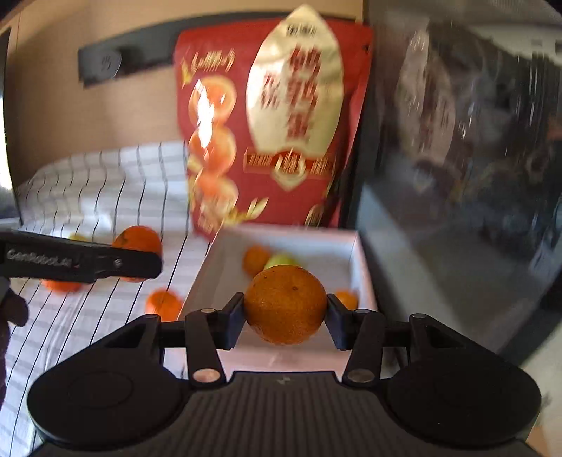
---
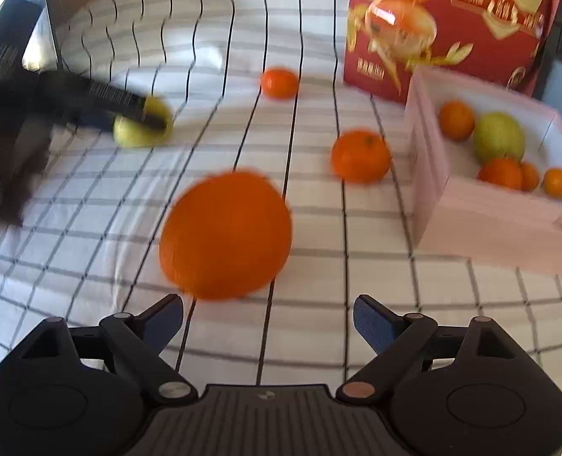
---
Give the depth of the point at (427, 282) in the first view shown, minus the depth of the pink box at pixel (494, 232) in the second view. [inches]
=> 1.4 in
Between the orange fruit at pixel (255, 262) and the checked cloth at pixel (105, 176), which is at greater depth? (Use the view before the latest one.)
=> The checked cloth
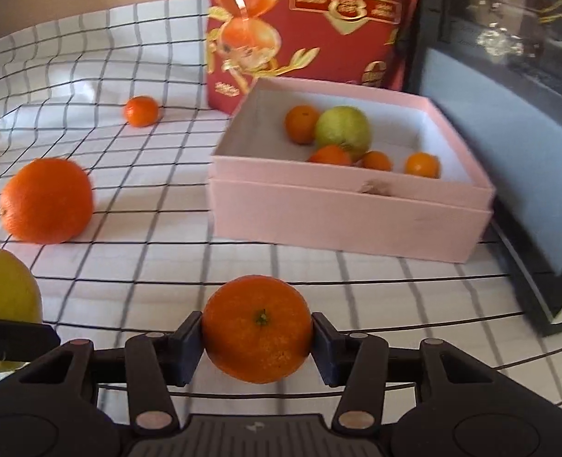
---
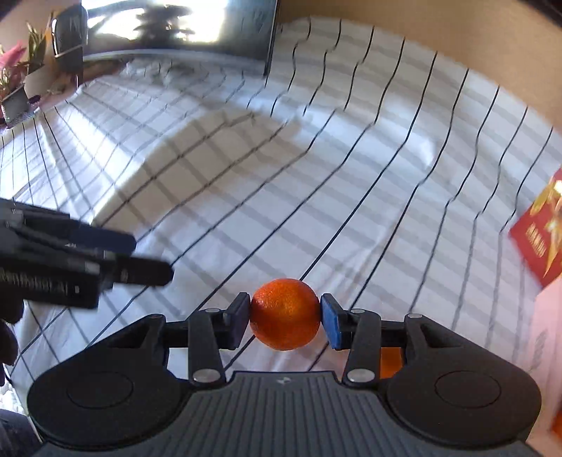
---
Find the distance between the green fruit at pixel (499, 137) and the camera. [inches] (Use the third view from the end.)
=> 9.0 in
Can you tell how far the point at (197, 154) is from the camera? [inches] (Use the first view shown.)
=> 14.0 in
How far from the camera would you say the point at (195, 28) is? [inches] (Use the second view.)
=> 13.2 in
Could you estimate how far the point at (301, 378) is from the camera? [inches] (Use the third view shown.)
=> 6.7 in
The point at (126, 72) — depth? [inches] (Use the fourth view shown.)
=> 17.3 in
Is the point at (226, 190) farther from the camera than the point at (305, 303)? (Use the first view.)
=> Yes
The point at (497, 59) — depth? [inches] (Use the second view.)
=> 9.6 in
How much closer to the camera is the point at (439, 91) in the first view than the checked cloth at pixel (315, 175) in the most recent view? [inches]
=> 3.7 in
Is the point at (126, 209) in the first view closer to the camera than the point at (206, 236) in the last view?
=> No
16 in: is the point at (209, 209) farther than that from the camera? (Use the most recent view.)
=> No
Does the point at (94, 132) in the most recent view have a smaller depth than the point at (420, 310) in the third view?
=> No
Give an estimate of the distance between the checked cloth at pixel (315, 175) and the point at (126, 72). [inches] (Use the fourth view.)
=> 20.9 in
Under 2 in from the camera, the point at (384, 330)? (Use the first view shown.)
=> No
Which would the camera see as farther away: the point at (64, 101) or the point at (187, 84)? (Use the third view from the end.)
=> The point at (187, 84)
